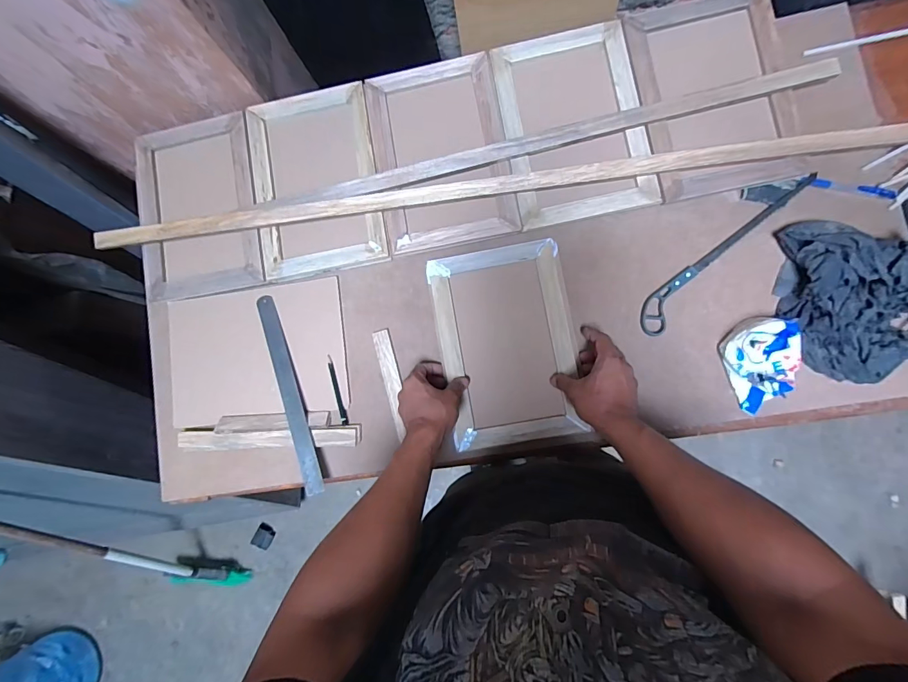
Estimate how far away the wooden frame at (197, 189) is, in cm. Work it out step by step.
Edge pixels: (186, 124), (206, 294)
Physical size ~ 29.0 cm
Size in the image = sqrt((206 - 186)**2 + (294 - 124)**2) = 171 px
Focal length ~ 420 px
Distance = focal length * physical size / size in the image = 420 * 29.0 / 171 = 71.2 cm
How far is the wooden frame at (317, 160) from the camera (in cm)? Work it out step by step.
Edge pixels: (300, 95), (327, 270)
Physical size ~ 29.1 cm
Size in the image = sqrt((327 - 300)**2 + (270 - 95)**2) = 177 px
Distance = focal length * physical size / size in the image = 420 * 29.1 / 177 = 69.1 cm
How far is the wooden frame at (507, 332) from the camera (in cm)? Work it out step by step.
Edge pixels: (491, 249), (523, 440)
Physical size ~ 29.8 cm
Size in the image = sqrt((523 - 491)**2 + (440 - 249)**2) = 194 px
Distance = focal length * physical size / size in the image = 420 * 29.8 / 194 = 64.5 cm
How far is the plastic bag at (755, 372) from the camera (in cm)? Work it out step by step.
Edge pixels: (755, 317), (755, 416)
Physical size ~ 13.5 cm
Size in the image = 416 - 317 = 99 px
Distance = focal length * physical size / size in the image = 420 * 13.5 / 99 = 57.3 cm
